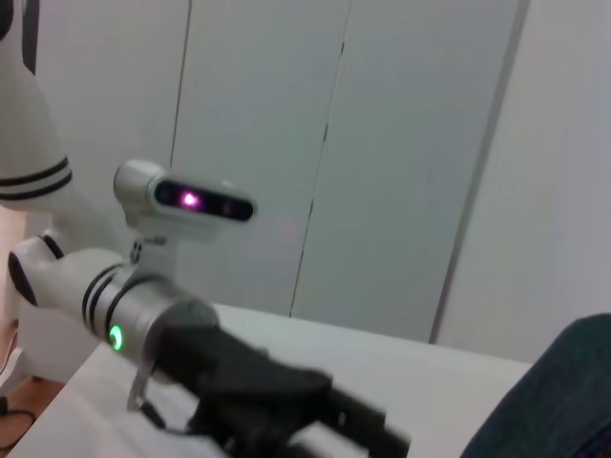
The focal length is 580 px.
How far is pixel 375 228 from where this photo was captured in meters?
1.39

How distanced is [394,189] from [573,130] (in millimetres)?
506

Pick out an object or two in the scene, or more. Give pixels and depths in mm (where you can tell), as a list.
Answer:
- table [420, 383]: 654 mm
- bag [563, 402]

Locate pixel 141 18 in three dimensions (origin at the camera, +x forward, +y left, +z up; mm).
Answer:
(1360, 397, 498)

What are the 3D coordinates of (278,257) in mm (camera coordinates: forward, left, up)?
(1481, 86, -65)

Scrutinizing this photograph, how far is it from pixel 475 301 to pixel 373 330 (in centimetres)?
35.6

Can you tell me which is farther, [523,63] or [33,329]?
[33,329]

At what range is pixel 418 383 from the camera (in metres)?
0.65

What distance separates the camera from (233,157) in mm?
1415

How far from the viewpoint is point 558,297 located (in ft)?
2.78

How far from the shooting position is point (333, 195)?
1.38 meters

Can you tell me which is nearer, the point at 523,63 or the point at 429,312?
the point at 523,63

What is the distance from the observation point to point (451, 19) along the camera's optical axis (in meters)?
1.21

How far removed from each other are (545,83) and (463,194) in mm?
350

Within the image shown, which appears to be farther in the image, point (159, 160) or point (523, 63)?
point (159, 160)

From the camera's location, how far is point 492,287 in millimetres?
1110

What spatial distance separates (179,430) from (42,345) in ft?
4.51

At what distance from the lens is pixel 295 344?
2.210ft
